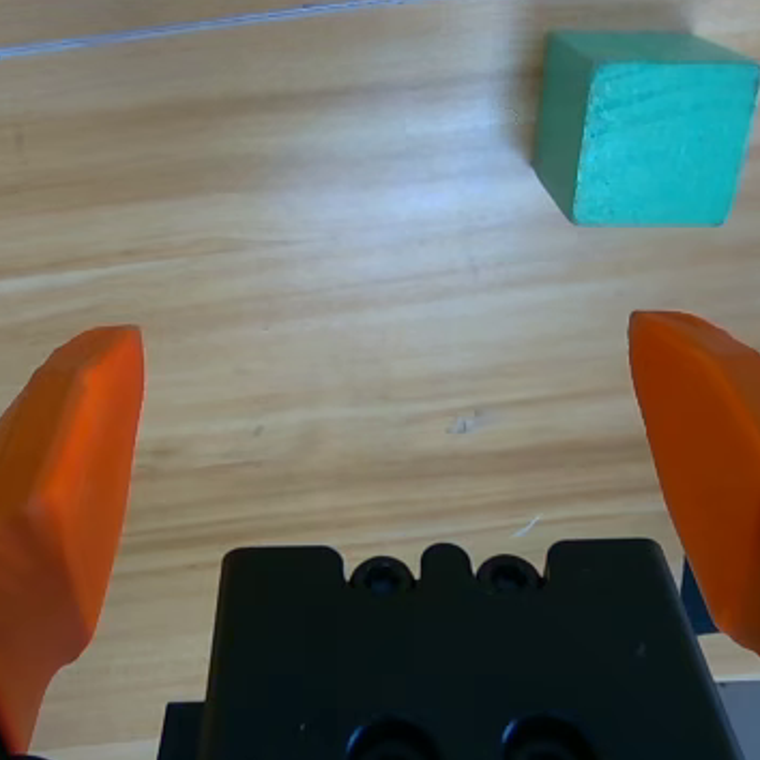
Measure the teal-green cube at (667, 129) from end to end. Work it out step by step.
Physical size ≈ 5.1 cm
Edges: (540, 126), (748, 131)
Apparent size = sqrt((748 - 540)^2 + (131 - 126)^2) = 208 px
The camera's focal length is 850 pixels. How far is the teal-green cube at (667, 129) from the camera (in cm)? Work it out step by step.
Depth = focal length * physical size / apparent size = 850 * 5.1 / 208 = 20.8 cm
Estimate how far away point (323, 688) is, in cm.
6.9
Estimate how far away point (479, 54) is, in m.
0.228
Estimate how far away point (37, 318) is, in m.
0.261
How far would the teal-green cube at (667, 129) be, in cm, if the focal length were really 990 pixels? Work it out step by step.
Depth = focal length * physical size / apparent size = 990 * 5.1 / 208 = 24.3 cm
